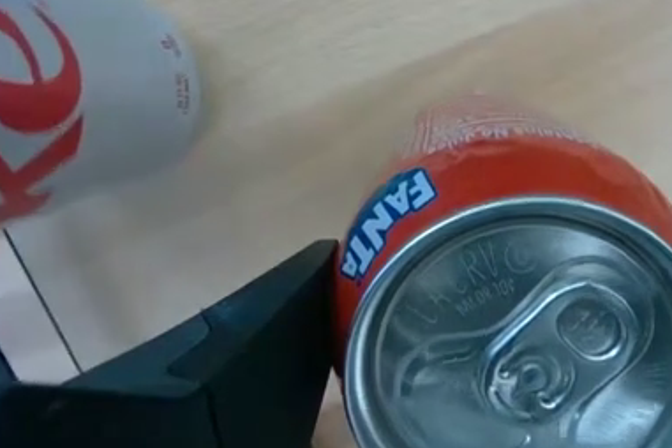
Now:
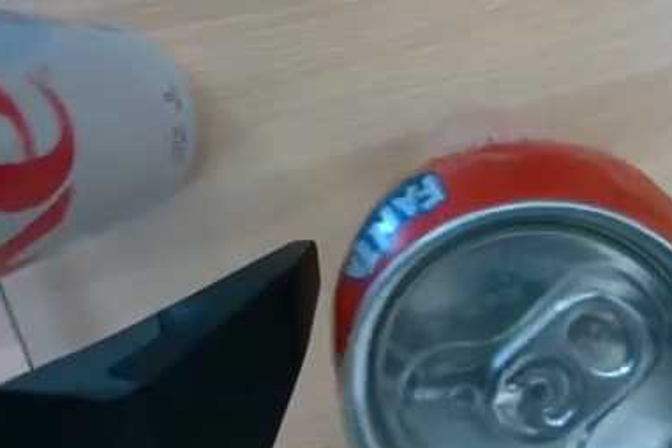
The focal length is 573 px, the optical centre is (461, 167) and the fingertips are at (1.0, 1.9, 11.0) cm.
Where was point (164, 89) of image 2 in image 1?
[162, 37]
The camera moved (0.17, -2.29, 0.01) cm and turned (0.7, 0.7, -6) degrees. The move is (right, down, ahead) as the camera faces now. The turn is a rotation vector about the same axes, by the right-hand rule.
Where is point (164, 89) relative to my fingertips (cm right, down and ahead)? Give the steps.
Same point in image 1: (162, 37)
Lens distortion: small
With the camera's turn undone = (162, 37) rotated by (-0.7, -0.7, 6) degrees = (169, 13)
Shift in y = 13 - 89 = -76 px
Pixels from centre = 13 - 167 = -154 px
Depth = (focal length · move down - pixels from centre · move ahead) / shift = (573 · (-2.29) - (-154) · 0.01) / (-76) = (-1312.17 - (-1.54)) / (-76) = -1310.63 / (-76) = 17.2 cm
Right of the camera = (x - centre x) · depth / focal length = (164 - 461) · 17.2 / 573 = -8.9 cm
Down from the camera = (y - centre y) · depth / focal length = (89 - 167) · 17.2 / 573 = -2.3 cm
From the fingertips = (right, down, depth) - fingertips = (-8.9, -2.3, 17.2) - (1.0, 1.9, 11.0) = (-9.9, -4.2, 6.2) cm
If I closed now, would that point be between the fingertips? no
